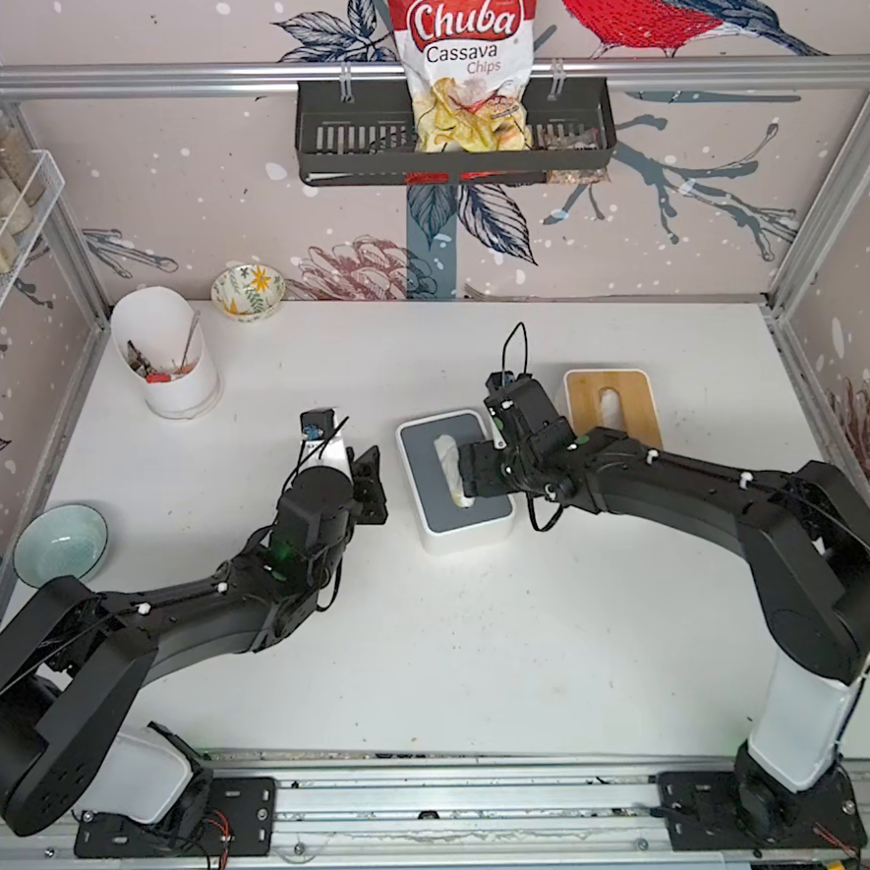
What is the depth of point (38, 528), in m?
0.91
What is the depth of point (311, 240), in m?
1.18
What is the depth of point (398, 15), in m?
0.81
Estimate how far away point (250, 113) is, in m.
1.02
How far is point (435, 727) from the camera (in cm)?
80.0
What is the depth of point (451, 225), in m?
1.18
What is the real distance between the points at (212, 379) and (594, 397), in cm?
56.3
